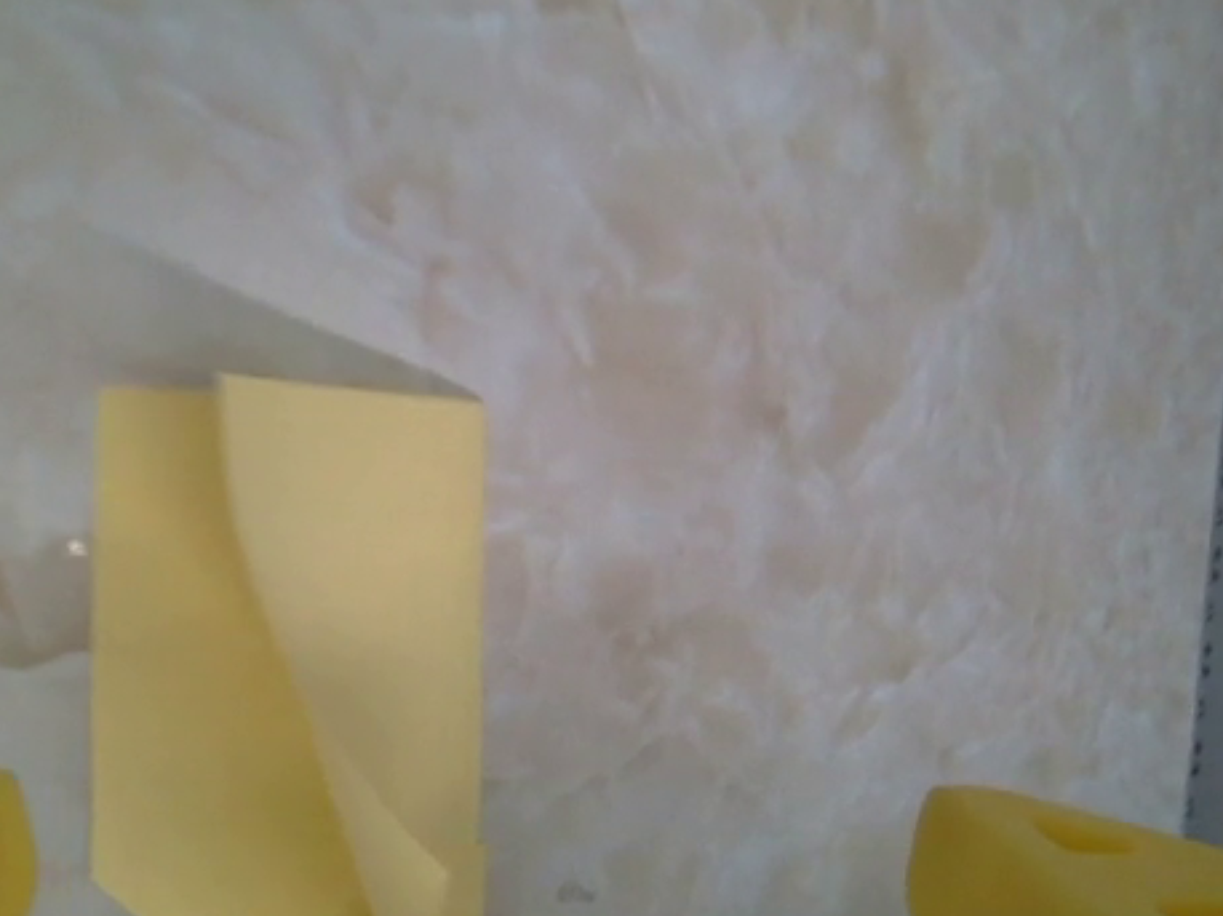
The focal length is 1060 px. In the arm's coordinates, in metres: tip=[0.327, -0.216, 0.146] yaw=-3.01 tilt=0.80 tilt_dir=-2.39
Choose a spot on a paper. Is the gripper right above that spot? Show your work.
Paper: pixel (289, 530)
Where the gripper would land: (17, 616)
Offset right in the picture ~ 0.055 m
Offset up in the picture ~ 0.013 m
Picture right, in the arm's axes = (cos(yaw), sin(yaw)) = (cos(-3.01), sin(-3.01)) = (-0.991, -0.131)
Picture up, in the arm's axes = (-sin(yaw), cos(yaw)) = (0.131, -0.991)
Move = offset right * picture right + offset up * picture up = 0.055 * (-0.991, -0.131) + 0.013 * (0.131, -0.991) = (-0.053, -0.020) m
Target = tip + move = (0.327, -0.216) + (-0.053, -0.020) = (0.274, -0.236) m
Length of the move = sqrt((-0.053)**2 + (-0.020)**2) = 0.057 m
Lined up (within 0.02 m)? 0.057 >= 0.02, so no
